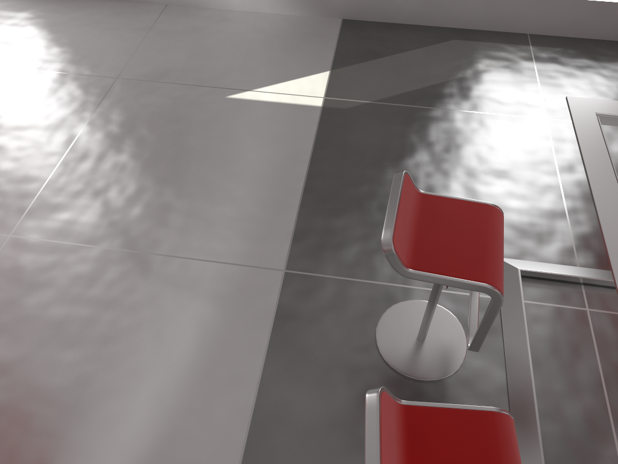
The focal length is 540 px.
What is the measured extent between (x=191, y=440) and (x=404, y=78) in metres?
2.82

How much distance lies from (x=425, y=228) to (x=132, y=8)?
3.72m

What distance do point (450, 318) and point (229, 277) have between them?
3.61ft

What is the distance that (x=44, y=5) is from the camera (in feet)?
14.9

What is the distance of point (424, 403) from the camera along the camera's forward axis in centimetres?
151

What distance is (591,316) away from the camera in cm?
256

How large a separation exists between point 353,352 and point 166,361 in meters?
0.85

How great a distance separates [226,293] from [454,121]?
6.34ft

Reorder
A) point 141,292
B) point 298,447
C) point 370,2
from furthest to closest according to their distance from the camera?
point 370,2
point 141,292
point 298,447

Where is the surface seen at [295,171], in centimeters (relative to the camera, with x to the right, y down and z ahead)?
(-8, -36, 321)

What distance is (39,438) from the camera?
218cm

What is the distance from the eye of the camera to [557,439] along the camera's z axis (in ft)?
7.16

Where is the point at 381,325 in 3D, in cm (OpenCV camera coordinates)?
(34, 44, 251)

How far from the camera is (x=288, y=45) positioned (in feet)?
13.6

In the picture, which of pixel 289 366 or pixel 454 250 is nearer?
pixel 454 250

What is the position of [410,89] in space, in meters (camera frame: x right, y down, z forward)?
(0.71, -1.00, 3.77)

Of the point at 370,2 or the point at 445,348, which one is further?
the point at 370,2

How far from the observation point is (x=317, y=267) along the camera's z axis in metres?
2.75

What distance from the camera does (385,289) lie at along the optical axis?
2.66 meters

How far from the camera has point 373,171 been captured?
321 centimetres

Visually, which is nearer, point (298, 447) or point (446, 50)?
point (298, 447)

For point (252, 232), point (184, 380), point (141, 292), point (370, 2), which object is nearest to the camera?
point (184, 380)

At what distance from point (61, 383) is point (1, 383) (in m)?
0.26
